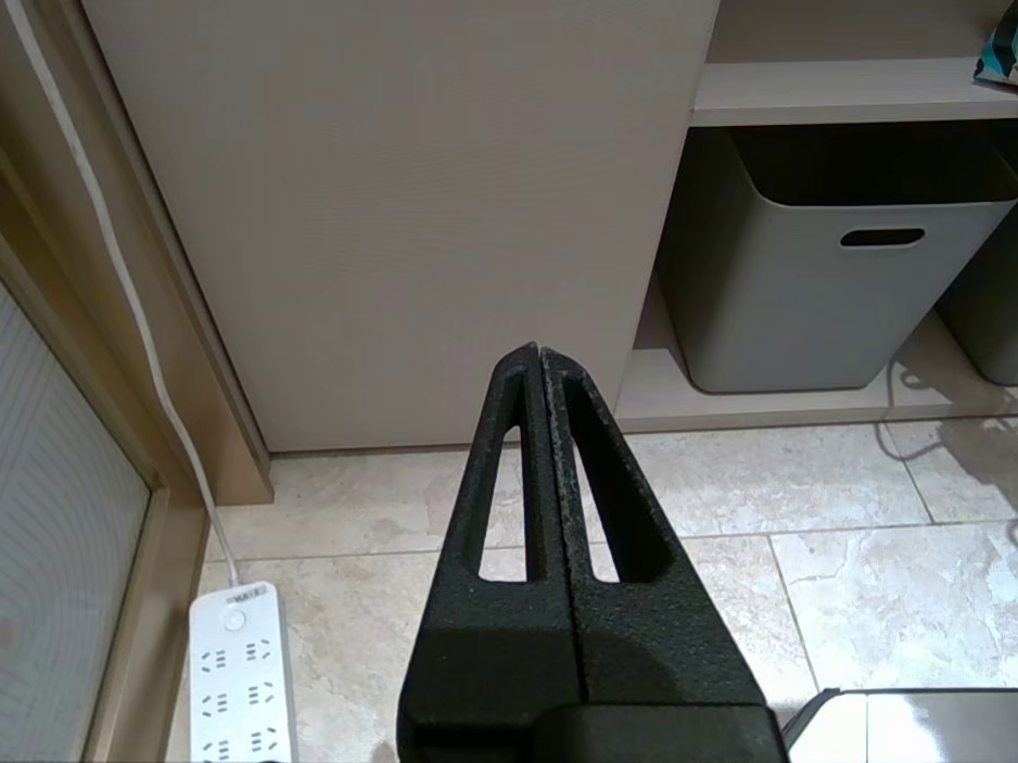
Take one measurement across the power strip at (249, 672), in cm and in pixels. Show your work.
True size ≈ 9.5 cm
Endpoints: (190, 673), (288, 672)
Size in pixels = √((288 - 190)² + (673 - 672)²) = 98 px
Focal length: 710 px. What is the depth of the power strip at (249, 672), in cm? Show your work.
Distance from the camera = focal length × true size / size in pixels = 710 × 9.5 / 98 = 68.8 cm
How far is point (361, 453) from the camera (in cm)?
85.8
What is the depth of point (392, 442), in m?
0.834
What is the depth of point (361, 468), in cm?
84.7
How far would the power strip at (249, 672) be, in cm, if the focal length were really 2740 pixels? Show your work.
Distance from the camera = focal length × true size / size in pixels = 2740 × 9.5 / 98 = 265.6 cm
